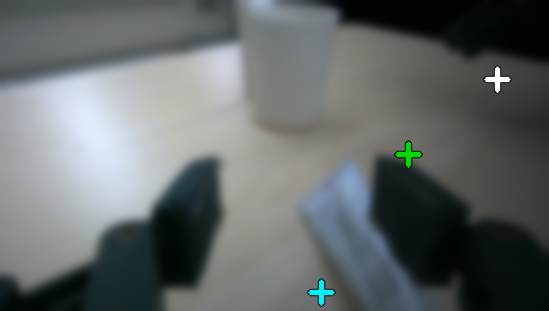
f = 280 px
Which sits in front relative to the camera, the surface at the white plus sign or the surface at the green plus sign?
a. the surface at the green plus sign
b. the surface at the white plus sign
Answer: a
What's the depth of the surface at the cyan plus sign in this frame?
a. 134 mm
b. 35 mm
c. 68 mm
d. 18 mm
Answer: a
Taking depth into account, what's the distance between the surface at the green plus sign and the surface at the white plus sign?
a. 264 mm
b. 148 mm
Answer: a
